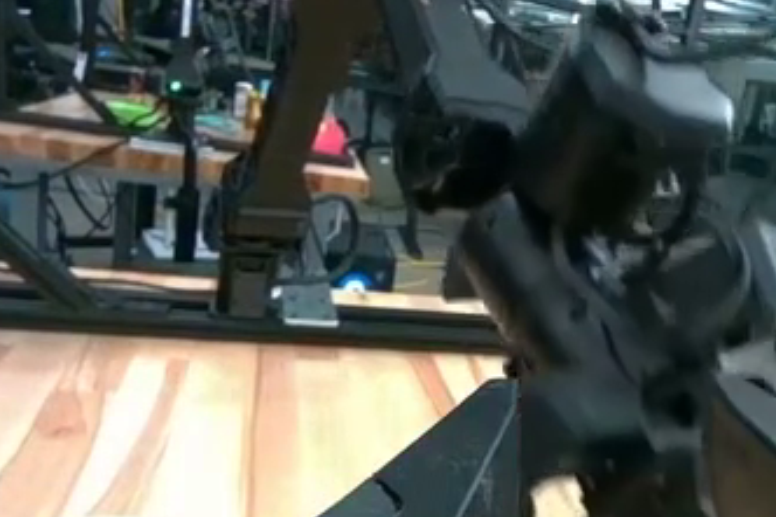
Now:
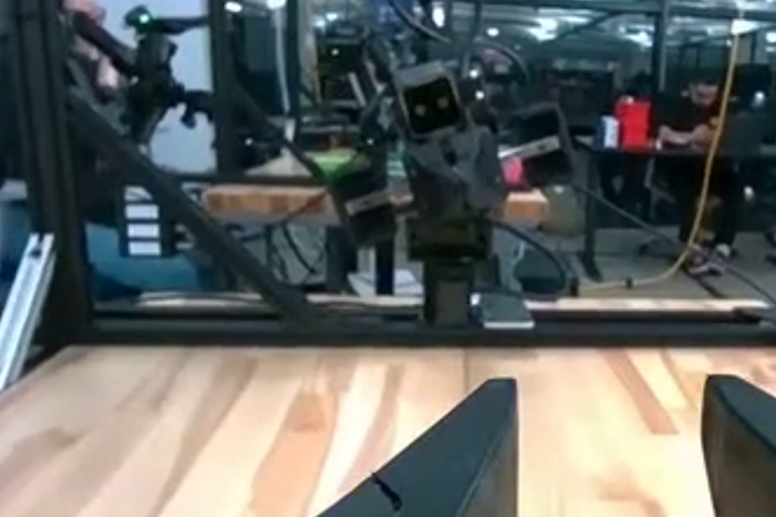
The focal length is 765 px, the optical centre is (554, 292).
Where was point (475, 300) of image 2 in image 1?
[276, 293]
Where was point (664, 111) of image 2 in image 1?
hidden
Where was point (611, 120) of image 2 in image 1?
hidden
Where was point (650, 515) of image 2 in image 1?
out of view
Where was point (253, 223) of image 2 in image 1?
[24, 169]
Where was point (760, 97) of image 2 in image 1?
hidden
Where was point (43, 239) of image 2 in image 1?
out of view
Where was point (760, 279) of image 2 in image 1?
hidden
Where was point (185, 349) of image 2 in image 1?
out of view
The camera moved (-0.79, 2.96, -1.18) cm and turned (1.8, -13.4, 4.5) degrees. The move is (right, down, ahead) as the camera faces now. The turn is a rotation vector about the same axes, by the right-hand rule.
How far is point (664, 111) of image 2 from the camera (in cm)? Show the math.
Same point in image 1: hidden, so can't triangulate
Estimated depth ≈ 443.7 cm
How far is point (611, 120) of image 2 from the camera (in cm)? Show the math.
Same point in image 1: hidden, so can't triangulate
Estimated depth ≈ 435.9 cm
